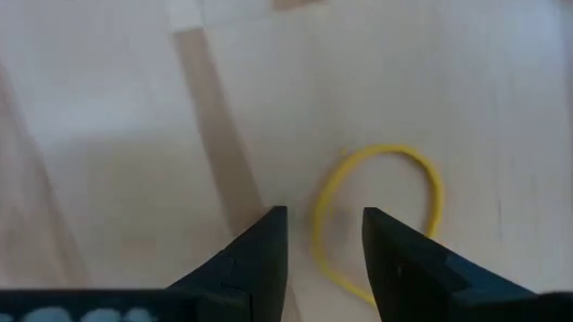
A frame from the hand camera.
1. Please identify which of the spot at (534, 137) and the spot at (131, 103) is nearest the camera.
the spot at (131, 103)
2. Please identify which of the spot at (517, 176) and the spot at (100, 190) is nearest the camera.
the spot at (100, 190)
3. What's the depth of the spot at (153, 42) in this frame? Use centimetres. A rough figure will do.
9 centimeters
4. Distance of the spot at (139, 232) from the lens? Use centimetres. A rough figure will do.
11 centimeters
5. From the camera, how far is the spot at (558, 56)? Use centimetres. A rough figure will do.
11 centimeters
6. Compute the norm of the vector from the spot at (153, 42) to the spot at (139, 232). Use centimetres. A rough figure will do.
5 centimeters
